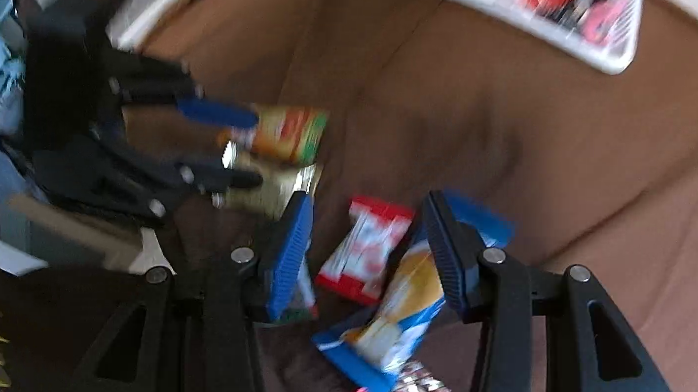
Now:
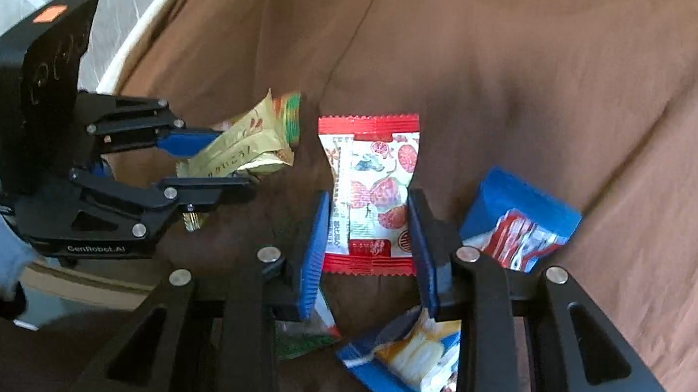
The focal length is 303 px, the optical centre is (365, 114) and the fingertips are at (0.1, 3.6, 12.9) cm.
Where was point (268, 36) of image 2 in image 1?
[310, 34]
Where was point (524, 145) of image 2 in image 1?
[513, 193]
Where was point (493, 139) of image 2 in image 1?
[488, 183]
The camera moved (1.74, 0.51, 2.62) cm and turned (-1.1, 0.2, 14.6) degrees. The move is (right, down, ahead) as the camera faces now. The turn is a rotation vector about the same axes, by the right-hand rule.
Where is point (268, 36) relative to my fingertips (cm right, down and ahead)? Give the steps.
Same point in image 1: (310, 34)
Lens distortion: too large to triangulate
Depth ≈ 30.6 cm
Right of the camera ≈ -10.4 cm
Down from the camera ≈ -8.3 cm
From the fingertips = (right, down, depth) − fingertips = (-10.4, -8.3, 30.6) − (0.1, 3.6, 12.9) = (-10.5, -11.9, 17.7) cm
Would closing now pinch that exact spot? no
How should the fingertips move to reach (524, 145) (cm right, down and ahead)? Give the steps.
Same point in image 1: (513, 193)
Lens distortion: too large to triangulate
Depth ≈ 16.2 cm
Right of the camera ≈ 9.5 cm
Down from the camera ≈ 1.8 cm
From the fingertips = (right, down, depth) − fingertips = (9.5, 1.8, 16.2) − (0.1, 3.6, 12.9) = (9.4, -1.8, 3.3) cm
Would closing now pinch that exact spot? no
